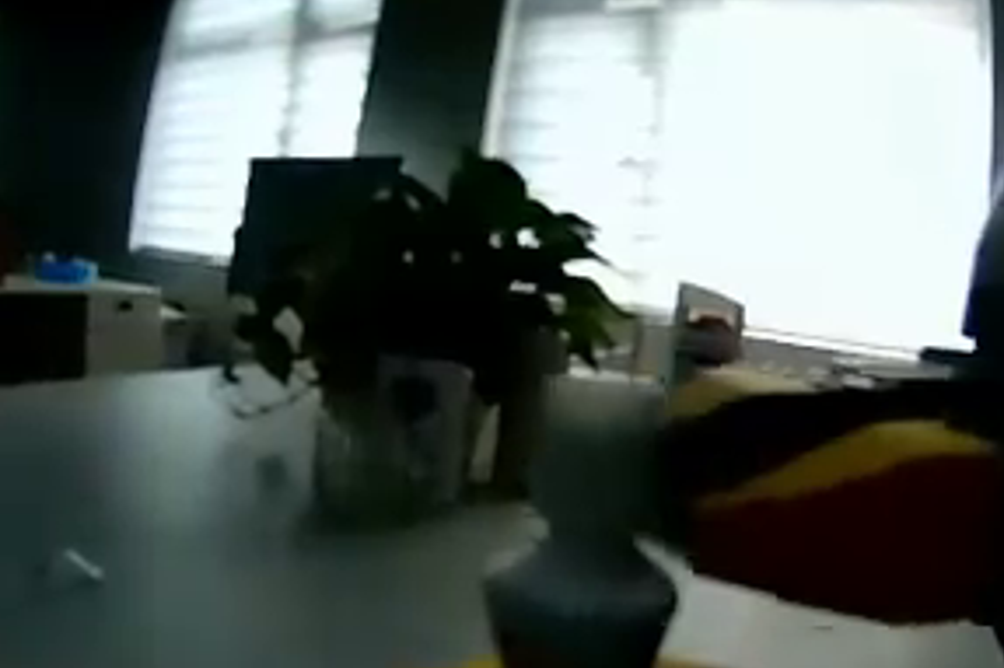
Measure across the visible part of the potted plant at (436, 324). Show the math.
Physical size ≈ 33.6 cm
Opposite edges: (375, 200), (512, 479)
Size in pixels = sqrt((512 - 375)^2 + (479 - 200)^2) = 311 px
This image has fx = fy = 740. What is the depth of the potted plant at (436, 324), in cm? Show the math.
Depth = focal length * physical size / size in pixels = 740 * 33.6 / 311 = 79.9 cm
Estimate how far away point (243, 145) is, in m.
3.202
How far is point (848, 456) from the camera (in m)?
0.089
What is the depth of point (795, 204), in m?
2.253
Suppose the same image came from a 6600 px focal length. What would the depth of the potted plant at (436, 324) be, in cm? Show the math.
Depth = focal length * physical size / size in pixels = 6600 * 33.6 / 311 = 713.1 cm
